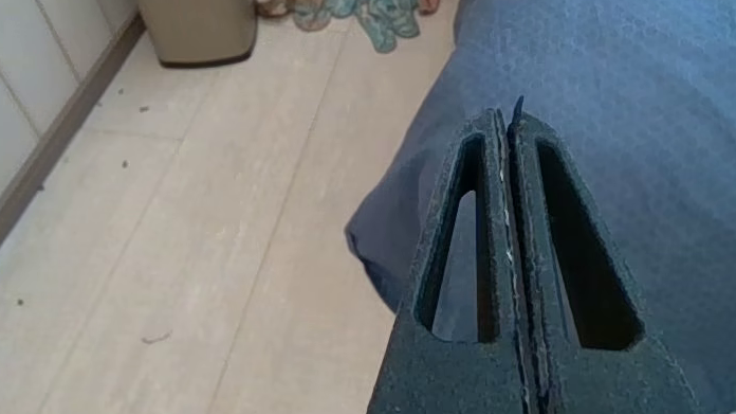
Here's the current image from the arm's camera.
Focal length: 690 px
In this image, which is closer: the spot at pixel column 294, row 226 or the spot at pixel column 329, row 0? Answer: spot at pixel column 294, row 226
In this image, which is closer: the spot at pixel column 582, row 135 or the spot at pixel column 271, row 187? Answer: spot at pixel column 582, row 135
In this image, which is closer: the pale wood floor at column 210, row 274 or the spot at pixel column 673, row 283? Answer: spot at pixel column 673, row 283
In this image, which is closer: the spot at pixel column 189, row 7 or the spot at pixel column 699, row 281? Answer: spot at pixel column 699, row 281
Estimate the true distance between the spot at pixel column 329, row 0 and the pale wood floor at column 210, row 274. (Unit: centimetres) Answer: 59.2
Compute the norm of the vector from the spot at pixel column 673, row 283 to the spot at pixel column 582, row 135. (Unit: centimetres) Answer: 9.5
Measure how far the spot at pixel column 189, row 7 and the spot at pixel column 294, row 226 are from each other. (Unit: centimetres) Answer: 42.9
